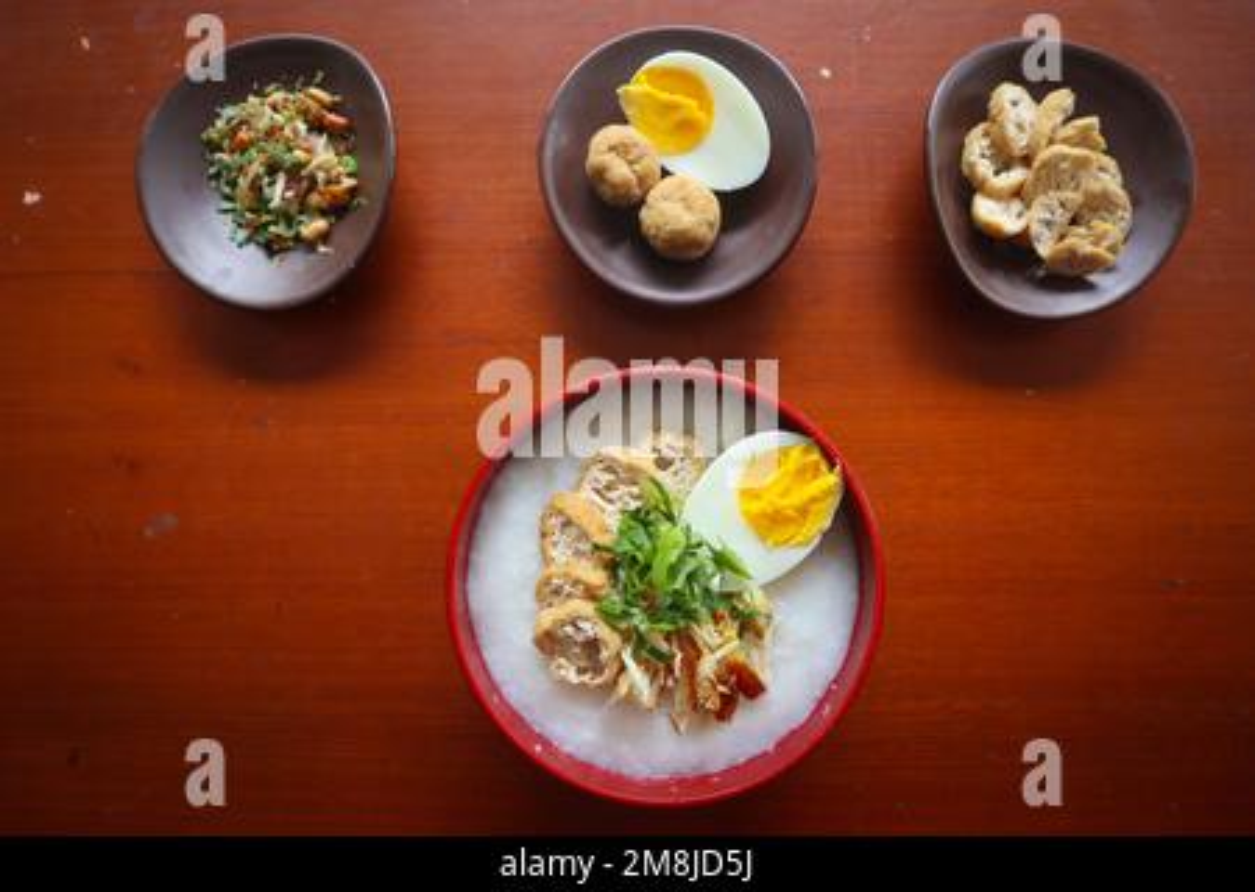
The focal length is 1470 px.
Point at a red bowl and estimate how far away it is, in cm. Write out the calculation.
Position in the image: (687, 781)
Endpoints: (458, 659), (882, 597)
Size in pixels = √((882 − 458)² + (659 − 597)²) = 429 px
Actual size ≈ 14.4 cm
Depth = focal length × actual size / size in pixels = 1470 × 14.4 / 429 = 49.3 cm
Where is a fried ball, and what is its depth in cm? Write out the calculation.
Position in the image: (620, 165)
Endpoints: (606, 126), (637, 202)
Size in pixels = √((637 − 606)² + (202 − 126)²) = 82 px
Actual size ≈ 2.9 cm
Depth = focal length × actual size / size in pixels = 1470 × 2.9 / 82 = 52.0 cm
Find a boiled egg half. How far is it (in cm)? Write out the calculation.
Position in the image: (768, 500)
Endpoints: (701, 533), (832, 466)
Size in pixels = √((832 − 701)² + (533 − 466)²) = 147 px
Actual size ≈ 5.0 cm
Depth = focal length × actual size / size in pixels = 1470 × 5.0 / 147 = 50.0 cm
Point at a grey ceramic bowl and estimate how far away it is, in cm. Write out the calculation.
Position in the image: (743, 210)
Endpoints: (542, 135), (810, 210)
Size in pixels = √((810 − 542)² + (210 − 135)²) = 278 px
Actual size ≈ 10.1 cm
Depth = focal length × actual size / size in pixels = 1470 × 10.1 / 278 = 53.4 cm
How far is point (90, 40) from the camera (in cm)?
57.3
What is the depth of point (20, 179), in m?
0.569
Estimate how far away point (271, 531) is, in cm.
55.4
